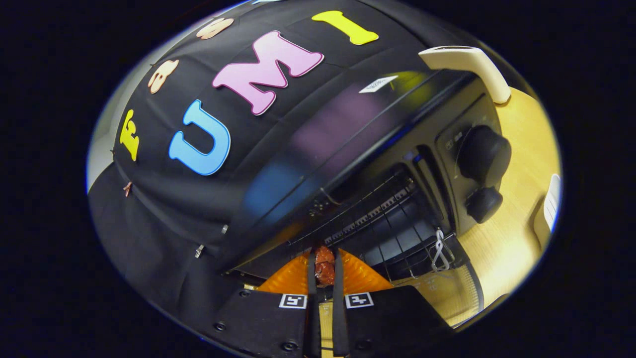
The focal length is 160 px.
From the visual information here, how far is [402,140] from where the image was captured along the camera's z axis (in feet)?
0.211

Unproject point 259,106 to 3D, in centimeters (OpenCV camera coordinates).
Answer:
(-22.9, -32.6, 48.8)

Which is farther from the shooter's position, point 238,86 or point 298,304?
point 238,86

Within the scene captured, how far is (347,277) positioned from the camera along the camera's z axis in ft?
0.298

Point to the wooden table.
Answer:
(516, 233)

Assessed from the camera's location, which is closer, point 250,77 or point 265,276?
point 265,276

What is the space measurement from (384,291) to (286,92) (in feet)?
2.024

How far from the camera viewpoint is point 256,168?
631mm

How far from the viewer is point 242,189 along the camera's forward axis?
2.225 feet

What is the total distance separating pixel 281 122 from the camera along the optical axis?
0.535 m

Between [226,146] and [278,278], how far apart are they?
0.640m

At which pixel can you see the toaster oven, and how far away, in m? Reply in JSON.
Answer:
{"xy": [377, 149], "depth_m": 0.068}

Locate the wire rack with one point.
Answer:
(392, 223)

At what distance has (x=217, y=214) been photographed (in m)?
0.733

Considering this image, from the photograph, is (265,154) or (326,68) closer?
(326,68)

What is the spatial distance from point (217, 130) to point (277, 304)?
0.679m

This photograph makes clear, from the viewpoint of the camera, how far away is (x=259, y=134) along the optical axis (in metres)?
0.552

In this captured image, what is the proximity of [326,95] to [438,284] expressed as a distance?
2.077ft

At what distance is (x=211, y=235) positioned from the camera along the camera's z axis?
80.2 centimetres

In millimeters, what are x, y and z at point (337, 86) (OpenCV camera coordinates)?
(50, -399, 471)

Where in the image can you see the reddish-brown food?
(324, 263)
